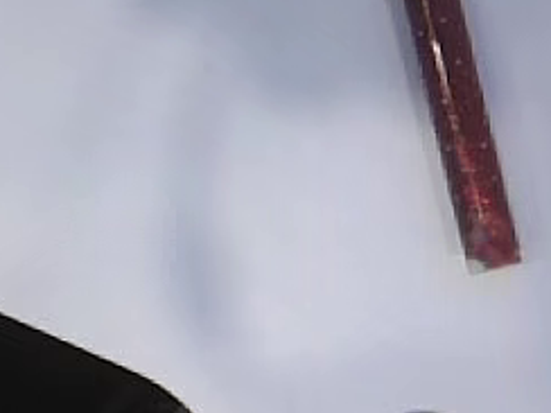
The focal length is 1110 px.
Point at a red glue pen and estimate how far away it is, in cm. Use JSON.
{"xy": [441, 34], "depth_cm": 28.6}
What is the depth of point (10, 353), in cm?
62.3
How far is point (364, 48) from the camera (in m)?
0.299
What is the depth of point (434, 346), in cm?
30.6
